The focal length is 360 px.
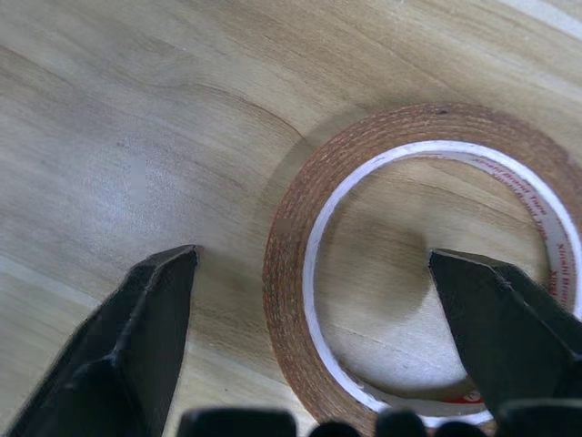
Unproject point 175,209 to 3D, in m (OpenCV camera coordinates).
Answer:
(-0.034, -0.002, 0.106)

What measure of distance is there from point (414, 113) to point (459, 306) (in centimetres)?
5.4

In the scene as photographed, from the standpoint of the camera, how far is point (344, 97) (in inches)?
4.25

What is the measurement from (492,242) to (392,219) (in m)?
0.032

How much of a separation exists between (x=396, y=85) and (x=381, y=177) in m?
0.029

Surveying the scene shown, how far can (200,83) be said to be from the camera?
0.351ft

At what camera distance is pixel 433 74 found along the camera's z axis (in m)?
0.109

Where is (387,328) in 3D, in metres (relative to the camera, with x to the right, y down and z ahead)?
(0.029, 0.033, 0.106)

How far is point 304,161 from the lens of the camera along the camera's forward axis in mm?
106

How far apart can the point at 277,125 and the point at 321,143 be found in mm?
14

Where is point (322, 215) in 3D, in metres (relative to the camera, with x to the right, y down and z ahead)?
(0.009, -0.001, 0.099)

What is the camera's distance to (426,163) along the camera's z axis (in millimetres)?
108

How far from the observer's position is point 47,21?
0.105m

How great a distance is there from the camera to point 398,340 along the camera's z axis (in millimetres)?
106

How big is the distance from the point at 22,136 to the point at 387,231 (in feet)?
0.367

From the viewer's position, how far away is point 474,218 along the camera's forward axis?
0.355ft

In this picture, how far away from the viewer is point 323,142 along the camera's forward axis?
107 mm

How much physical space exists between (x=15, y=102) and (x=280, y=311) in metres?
0.099
